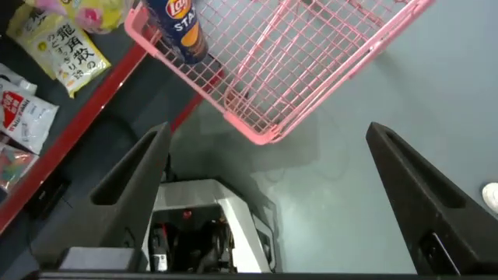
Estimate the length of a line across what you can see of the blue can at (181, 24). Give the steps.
Real span ~ 6.2 cm
Endpoints: (163, 35), (197, 16)
Span in pixels = sqrt((197 - 163)**2 + (35 - 16)**2) = 39 px
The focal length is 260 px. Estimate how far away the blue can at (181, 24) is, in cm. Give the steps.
Depth = focal length * real span / span in pixels = 260 * 6.2 / 39 = 41.3 cm
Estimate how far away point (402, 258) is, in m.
1.003
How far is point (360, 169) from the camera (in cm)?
101.7
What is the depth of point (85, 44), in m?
0.628
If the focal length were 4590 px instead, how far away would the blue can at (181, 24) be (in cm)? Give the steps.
Depth = focal length * real span / span in pixels = 4590 * 6.2 / 39 = 729.7 cm
